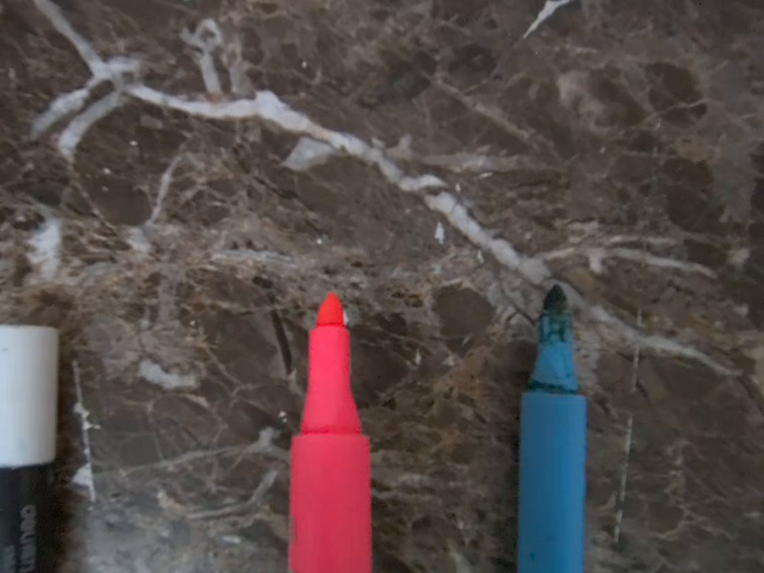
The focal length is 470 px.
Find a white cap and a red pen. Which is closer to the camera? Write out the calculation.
White cap: at (14, 349), depth ≈ 11.2 cm
Red pen: at (328, 453), depth ≈ 8.5 cm
Depths: 8.5 < 11.2
Answer: red pen
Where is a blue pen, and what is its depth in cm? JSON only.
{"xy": [551, 517], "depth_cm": 11.0}
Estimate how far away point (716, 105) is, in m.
0.131
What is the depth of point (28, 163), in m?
0.128
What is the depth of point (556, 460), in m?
0.111
